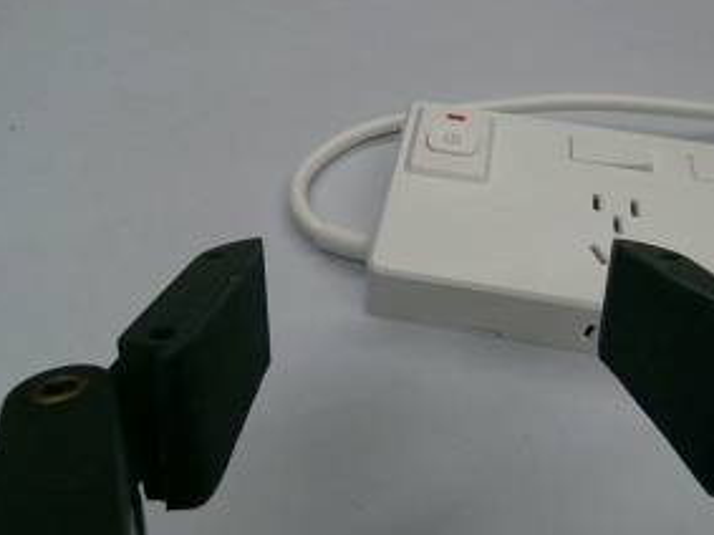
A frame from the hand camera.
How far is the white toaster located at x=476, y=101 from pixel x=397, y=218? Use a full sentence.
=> No white toaster in view, so I can't say.
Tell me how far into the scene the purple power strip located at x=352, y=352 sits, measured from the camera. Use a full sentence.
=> I'd need a view that shows the purple power strip, and this one doesn't.
